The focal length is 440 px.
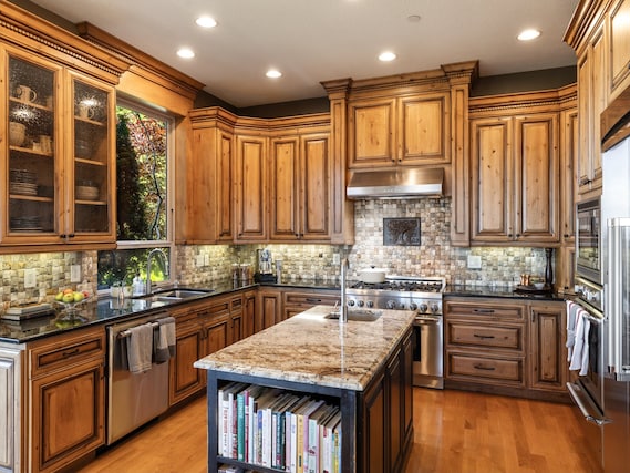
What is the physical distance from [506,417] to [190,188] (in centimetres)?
363

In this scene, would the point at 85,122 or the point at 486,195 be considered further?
the point at 486,195

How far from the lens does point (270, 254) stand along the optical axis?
212 inches

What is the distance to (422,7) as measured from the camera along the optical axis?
123 inches

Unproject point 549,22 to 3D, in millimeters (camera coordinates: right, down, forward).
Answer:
(1768, -1611, 3365)

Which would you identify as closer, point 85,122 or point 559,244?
point 85,122

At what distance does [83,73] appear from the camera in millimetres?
3051

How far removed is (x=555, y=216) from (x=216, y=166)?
3.34m

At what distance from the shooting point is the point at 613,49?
246 cm

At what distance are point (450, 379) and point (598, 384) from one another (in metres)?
1.93

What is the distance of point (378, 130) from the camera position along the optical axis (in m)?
4.62

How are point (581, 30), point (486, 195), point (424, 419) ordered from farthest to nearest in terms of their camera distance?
point (486, 195) → point (424, 419) → point (581, 30)

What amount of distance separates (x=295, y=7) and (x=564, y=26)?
6.79ft

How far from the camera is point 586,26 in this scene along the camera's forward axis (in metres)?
2.92

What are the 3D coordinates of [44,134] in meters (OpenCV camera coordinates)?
(-1.75, -0.66, 2.79)

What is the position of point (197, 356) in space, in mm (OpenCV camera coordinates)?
(-1026, 1044, 3812)

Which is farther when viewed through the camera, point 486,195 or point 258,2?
point 486,195

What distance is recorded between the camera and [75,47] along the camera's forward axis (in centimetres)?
293

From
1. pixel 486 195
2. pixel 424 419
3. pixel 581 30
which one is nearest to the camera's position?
pixel 581 30

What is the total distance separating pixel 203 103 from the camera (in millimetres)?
4890

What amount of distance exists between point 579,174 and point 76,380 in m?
3.62

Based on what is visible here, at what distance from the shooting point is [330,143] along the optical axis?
188 inches

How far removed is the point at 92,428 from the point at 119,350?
0.49 meters
